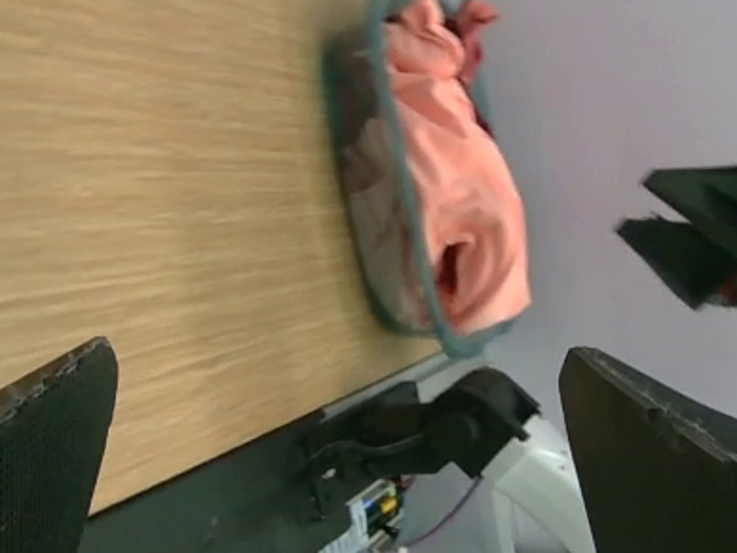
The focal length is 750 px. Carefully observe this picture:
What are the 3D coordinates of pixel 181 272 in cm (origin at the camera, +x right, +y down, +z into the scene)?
(-13.0, -0.3, 51.6)

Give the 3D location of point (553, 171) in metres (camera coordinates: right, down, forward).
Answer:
(0.216, -0.122, 0.872)

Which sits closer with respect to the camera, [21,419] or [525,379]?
[21,419]

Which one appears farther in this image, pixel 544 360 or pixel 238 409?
pixel 544 360

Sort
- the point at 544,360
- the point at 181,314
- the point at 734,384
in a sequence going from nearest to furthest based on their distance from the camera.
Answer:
the point at 181,314, the point at 734,384, the point at 544,360

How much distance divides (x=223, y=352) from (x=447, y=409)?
0.621 feet

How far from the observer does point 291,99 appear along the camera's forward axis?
66.3cm

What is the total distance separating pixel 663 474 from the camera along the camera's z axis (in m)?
0.103

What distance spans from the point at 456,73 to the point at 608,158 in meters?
0.221

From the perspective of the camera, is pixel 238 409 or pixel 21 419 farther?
pixel 238 409

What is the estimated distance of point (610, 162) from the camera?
0.840 meters

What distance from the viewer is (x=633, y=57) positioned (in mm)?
815

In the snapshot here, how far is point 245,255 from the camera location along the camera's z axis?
0.578 m

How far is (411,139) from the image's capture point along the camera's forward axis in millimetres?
672

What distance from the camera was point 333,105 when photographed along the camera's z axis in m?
0.721

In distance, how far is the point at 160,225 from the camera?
0.504 m

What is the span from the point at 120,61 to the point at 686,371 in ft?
2.186

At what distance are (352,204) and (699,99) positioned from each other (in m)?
0.393

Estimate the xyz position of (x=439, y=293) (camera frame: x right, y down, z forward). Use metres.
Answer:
(0.066, 0.016, 0.701)

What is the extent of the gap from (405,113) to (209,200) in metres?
0.223

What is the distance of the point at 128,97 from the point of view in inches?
19.45

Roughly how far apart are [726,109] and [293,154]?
1.518 feet

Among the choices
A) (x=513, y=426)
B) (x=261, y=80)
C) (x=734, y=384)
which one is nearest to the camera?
(x=513, y=426)
